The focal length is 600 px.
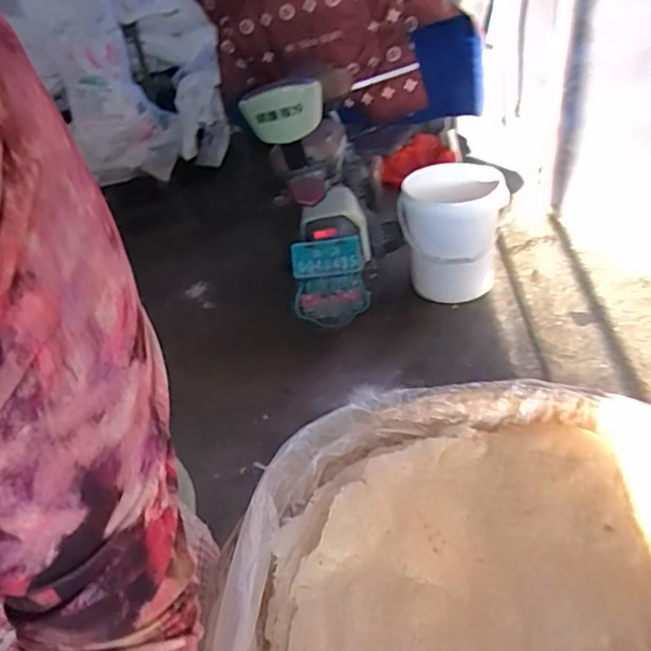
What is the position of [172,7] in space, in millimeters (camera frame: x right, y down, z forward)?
(-650, -1350, 2556)

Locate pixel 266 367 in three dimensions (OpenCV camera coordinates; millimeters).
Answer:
(-180, 130, 1846)

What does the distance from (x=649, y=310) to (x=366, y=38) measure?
1292 mm

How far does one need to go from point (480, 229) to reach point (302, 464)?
46.32 inches

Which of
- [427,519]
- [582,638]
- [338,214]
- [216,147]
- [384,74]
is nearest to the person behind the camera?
[582,638]

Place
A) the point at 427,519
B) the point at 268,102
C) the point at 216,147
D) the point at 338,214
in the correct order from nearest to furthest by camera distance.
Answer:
the point at 427,519, the point at 268,102, the point at 338,214, the point at 216,147

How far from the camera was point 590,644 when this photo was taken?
1.902 feet

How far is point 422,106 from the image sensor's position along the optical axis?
2.056 metres

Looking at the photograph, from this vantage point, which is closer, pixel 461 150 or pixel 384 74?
pixel 384 74

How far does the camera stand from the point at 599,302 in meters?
1.788

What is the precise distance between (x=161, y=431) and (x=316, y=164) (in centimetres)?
133.1

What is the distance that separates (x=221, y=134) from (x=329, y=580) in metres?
2.117

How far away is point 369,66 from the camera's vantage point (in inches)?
81.08

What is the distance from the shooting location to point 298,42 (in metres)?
2.125

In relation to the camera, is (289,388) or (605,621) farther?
(289,388)

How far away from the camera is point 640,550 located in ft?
2.123

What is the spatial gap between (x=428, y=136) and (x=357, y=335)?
1218 mm

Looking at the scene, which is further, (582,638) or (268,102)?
(268,102)

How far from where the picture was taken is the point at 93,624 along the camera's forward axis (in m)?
0.270

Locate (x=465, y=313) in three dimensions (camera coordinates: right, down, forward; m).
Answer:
(0.430, -0.037, 1.848)

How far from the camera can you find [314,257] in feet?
5.470

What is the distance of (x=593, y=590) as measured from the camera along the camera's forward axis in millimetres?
624

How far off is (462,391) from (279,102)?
830mm
